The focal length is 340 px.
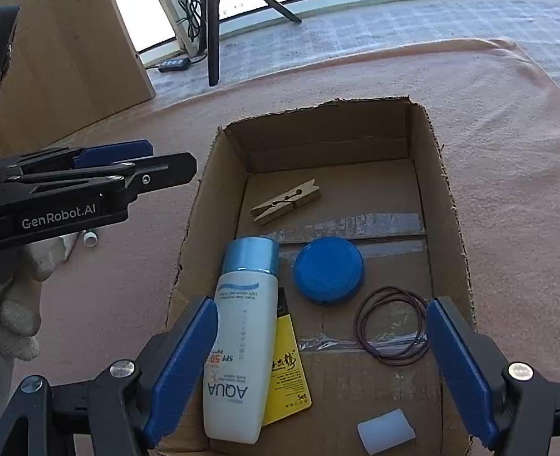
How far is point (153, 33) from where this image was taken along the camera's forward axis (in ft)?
1.844

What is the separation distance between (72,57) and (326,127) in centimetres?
45.2

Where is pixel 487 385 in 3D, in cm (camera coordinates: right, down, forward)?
(4.6, 3.7, 6.3)

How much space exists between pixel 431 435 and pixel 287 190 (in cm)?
22.3

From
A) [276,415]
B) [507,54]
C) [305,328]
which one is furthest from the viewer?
[507,54]

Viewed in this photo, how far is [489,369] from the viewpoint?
0.068 meters

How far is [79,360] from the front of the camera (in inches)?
10.91

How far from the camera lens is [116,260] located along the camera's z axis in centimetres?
32.8

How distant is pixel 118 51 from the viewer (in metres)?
0.433

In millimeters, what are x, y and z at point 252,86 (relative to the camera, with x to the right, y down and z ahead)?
(-39, -182, 418)

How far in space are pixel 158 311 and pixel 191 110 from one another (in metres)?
0.271

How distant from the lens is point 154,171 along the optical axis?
0.172m

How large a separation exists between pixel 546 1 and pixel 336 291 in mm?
669

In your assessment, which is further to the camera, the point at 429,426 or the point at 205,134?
the point at 205,134

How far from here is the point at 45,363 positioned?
11.27 inches

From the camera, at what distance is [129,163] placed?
166 mm

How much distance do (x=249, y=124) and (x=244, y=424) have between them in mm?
226

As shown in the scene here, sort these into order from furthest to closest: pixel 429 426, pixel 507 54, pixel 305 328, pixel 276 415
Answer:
1. pixel 507 54
2. pixel 305 328
3. pixel 276 415
4. pixel 429 426

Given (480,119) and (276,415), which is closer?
(276,415)

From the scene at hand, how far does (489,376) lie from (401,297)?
0.524 ft

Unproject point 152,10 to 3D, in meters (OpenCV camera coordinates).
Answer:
(-0.252, -0.396, 0.518)

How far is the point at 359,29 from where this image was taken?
444mm

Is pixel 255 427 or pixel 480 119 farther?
pixel 480 119
